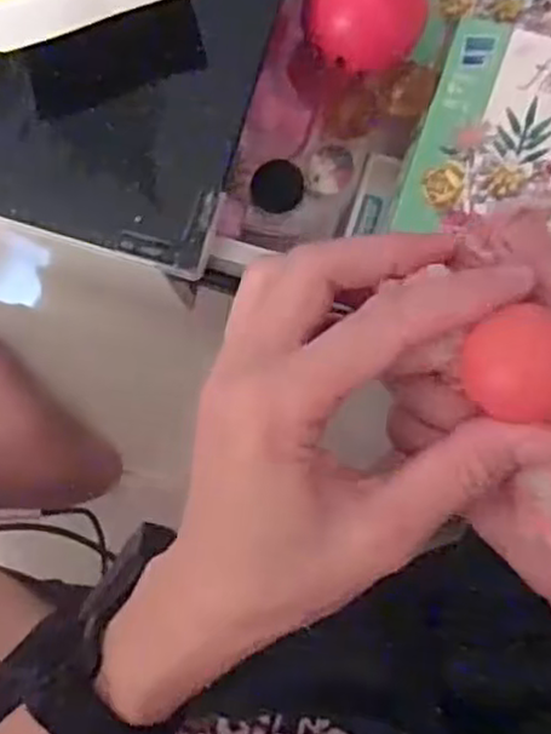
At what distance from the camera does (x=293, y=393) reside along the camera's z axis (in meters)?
0.227

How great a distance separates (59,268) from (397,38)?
0.405 metres

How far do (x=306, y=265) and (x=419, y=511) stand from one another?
0.263 ft

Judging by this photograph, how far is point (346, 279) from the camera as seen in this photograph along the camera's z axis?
9.98 inches

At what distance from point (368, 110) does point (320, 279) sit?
203 millimetres

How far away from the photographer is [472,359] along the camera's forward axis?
235 mm

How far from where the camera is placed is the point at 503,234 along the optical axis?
25.5cm

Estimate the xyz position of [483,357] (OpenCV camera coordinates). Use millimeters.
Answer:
(57, -3, 235)

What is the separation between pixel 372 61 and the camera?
405mm

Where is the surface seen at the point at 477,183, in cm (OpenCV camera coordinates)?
(10.3, -9.7, 43.1)

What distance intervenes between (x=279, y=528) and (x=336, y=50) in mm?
263

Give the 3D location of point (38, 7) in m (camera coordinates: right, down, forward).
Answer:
(-0.097, -0.148, 0.309)

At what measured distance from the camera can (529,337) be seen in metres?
0.233

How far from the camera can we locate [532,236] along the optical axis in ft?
0.837

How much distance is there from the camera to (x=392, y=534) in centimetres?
23.8

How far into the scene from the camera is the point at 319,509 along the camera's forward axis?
0.236m

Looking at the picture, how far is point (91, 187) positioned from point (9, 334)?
37.2cm
